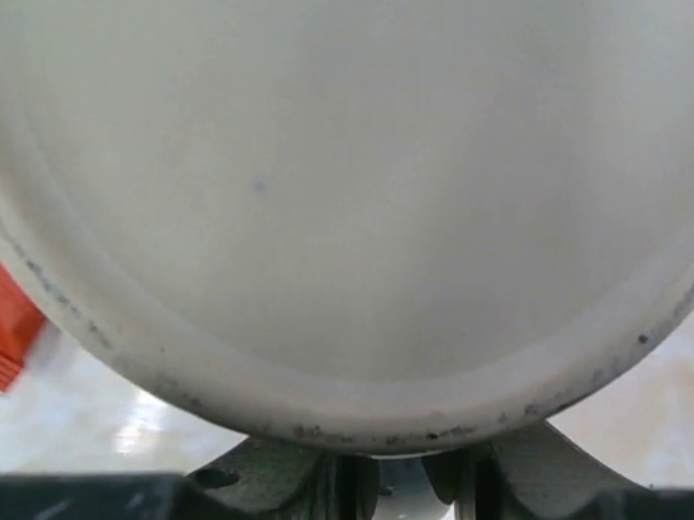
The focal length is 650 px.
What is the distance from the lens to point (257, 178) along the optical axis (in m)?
0.094

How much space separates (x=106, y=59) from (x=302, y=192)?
0.105 ft

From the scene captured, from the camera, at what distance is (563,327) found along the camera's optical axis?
0.295 ft

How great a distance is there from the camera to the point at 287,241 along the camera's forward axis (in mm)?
93

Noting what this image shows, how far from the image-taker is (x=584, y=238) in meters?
0.091

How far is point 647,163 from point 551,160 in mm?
14

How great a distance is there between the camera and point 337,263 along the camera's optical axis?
0.305 ft

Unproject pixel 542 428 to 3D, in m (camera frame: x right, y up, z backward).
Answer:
(0.028, -0.024, -0.090)

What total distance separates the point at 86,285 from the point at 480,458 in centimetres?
5.5

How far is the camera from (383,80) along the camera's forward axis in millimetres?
93

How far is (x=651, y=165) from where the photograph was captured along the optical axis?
90 mm

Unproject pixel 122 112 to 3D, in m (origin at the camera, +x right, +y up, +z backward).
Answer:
(-0.030, 0.020, -0.094)

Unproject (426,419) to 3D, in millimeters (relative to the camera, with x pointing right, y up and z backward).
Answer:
(10, -21, -85)

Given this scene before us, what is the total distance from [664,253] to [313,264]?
50mm

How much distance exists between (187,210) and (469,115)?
0.042 m

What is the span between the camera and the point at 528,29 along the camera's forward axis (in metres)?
0.092

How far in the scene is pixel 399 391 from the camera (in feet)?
0.287
